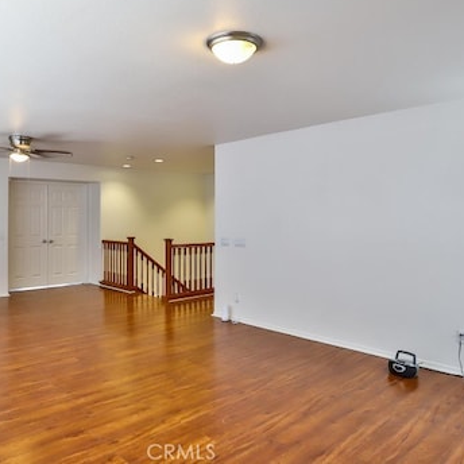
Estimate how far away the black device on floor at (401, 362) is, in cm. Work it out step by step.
Endpoints: (387, 366), (419, 366)
True size ≈ 27.5 cm
Size in pixels = 419 − 387 = 32 px
Focal length ≈ 440 px
Depth = focal length × true size ÷ size in pixels = 440 × 27.5 ÷ 32 = 378.1 cm
